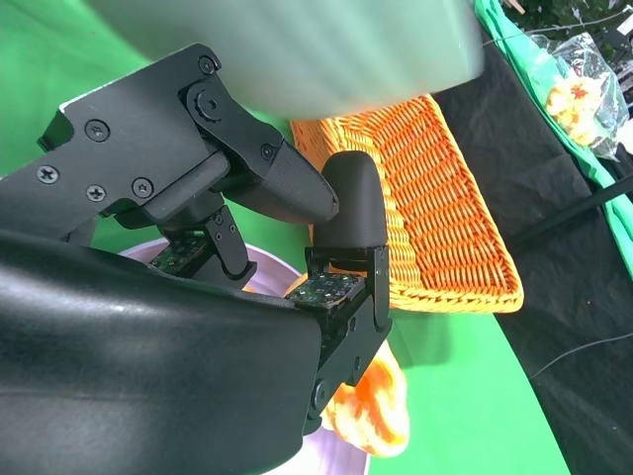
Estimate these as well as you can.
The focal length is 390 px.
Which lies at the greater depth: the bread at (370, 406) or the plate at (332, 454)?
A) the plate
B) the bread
A
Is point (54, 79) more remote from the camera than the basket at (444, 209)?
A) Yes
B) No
B
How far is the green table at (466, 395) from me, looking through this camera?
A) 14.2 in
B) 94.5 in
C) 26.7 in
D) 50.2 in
A
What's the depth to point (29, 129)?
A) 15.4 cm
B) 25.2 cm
B
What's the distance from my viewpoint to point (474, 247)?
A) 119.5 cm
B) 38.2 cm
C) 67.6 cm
B
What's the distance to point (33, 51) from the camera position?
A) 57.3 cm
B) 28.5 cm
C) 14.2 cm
B
